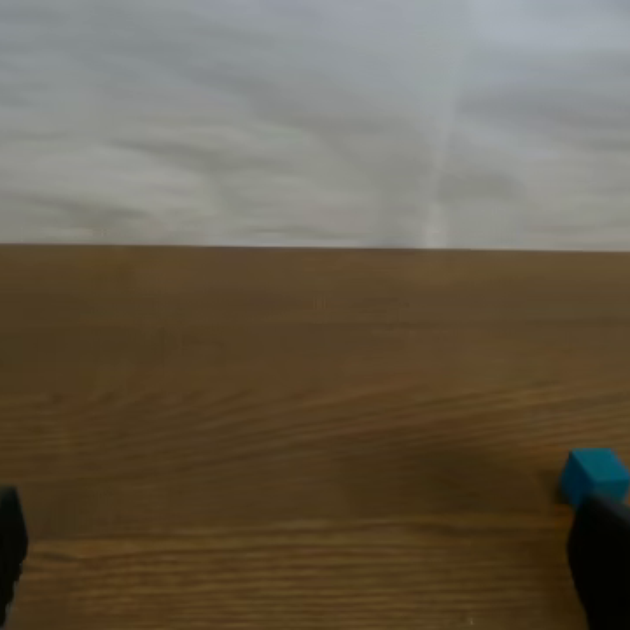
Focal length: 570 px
Prompt: Straight-line distance, gripper fingertips to the small blue cube? (in m)
Response: 0.292 m

